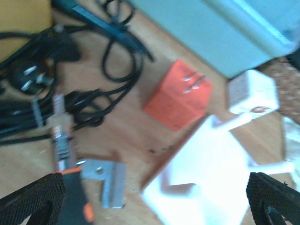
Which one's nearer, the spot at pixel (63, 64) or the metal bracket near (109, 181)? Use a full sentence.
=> Measured from the camera, the closer of the spot at pixel (63, 64) and the metal bracket near (109, 181) is the metal bracket near (109, 181).
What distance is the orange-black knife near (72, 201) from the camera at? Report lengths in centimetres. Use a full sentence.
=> In camera coordinates, the orange-black knife near (72, 201) has a depth of 16.1 centimetres.
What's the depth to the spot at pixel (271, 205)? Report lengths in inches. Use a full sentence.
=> Measured from the camera, the spot at pixel (271, 205) is 2.9 inches away.
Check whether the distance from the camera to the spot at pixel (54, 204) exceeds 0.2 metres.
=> No
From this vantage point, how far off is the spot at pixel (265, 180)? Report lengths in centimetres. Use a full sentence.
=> The estimated depth of the spot at pixel (265, 180) from the camera is 7.9 centimetres.
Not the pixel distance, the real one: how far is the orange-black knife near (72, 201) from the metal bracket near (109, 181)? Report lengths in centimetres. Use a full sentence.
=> As the crow flies, the orange-black knife near (72, 201) to the metal bracket near (109, 181) is 4.5 centimetres.
